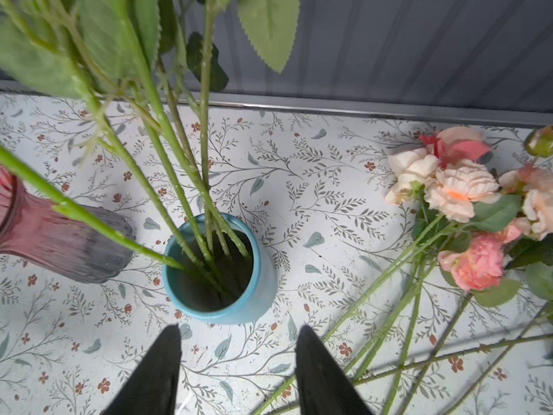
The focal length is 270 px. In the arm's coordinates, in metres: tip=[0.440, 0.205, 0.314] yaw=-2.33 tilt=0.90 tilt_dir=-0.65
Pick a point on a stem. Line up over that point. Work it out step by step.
Stem: pixel (469, 296)
Spot straight below the gripper: (270, 326)
Offset right in the image ~ 0.254 m
Offset up in the image ~ 0.036 m
Image right, in the arm's axes = (cos(yaw), sin(yaw)) = (cos(-2.33), sin(-2.33)) = (-0.688, -0.725)
Image up, in the arm's axes = (-sin(yaw), cos(yaw)) = (0.725, -0.688)
Move = offset right * image right + offset up * image up = 0.254 * (-0.688, -0.725) + 0.036 * (0.725, -0.688) = (-0.149, -0.209) m
Goal = tip + move = (0.440, 0.205) + (-0.149, -0.209) = (0.291, -0.004) m
Distance to move = sqrt((-0.149)**2 + (-0.209)**2) = 0.257 m
Lined up before the move (within 0.02 m)? 0.257 >= 0.02, so no
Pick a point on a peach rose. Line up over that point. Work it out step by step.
Peach rose: pixel (464, 184)
Spot straight below the gripper: (270, 326)
Offset right in the image ~ 0.229 m
Offset up in the image ~ 0.140 m
Image right, in the arm's axes = (cos(yaw), sin(yaw)) = (cos(-2.33), sin(-2.33)) = (-0.688, -0.725)
Image up, in the arm's axes = (-sin(yaw), cos(yaw)) = (0.725, -0.688)
Move = offset right * image right + offset up * image up = 0.229 * (-0.688, -0.725) + 0.140 * (0.725, -0.688) = (-0.056, -0.262) m
Goal = tip + move = (0.440, 0.205) + (-0.056, -0.262) = (0.384, -0.057) m
Distance to move = sqrt((-0.056)**2 + (-0.262)**2) = 0.268 m
Lined up before the move (within 0.02 m)? 0.268 >= 0.02, so no
